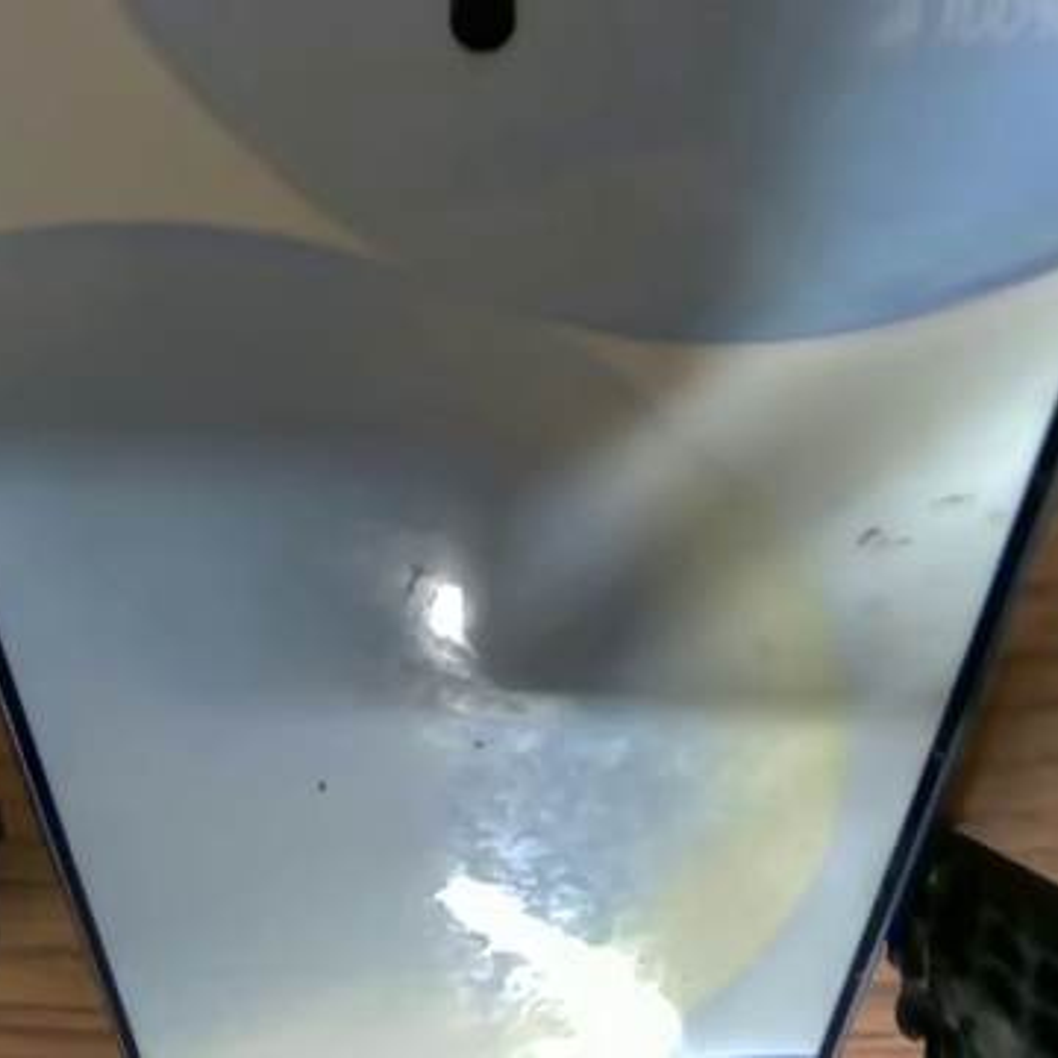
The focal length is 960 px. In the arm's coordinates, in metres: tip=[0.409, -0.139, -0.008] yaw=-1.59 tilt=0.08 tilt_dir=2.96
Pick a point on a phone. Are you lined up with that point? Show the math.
Phone: at (477, 530)
Where the gripper would land: (439, 868)
Gap right in the picture ≈ 0.003 m
Gap up in the picture ≈ 0.045 m
Picture right, in the arm's axes = (cos(yaw), sin(yaw)) = (cos(-1.59), sin(-1.59)) = (-0.019, -1.000)
Picture up, in the arm's axes = (-sin(yaw), cos(yaw)) = (1.000, -0.019)
Move = gap right × picture right + gap up × picture up = 0.003 × (-0.019, -1.000) + 0.045 × (1.000, -0.019) = (0.045, -0.004) m
Target = tip + move = (0.409, -0.139) + (0.045, -0.004) = (0.454, -0.143) m
Length of the move = √(0.045² + (-0.004)²) = 0.045 m
Lined up (within 0.02 m)? 0.045 ≥ 0.02, so no
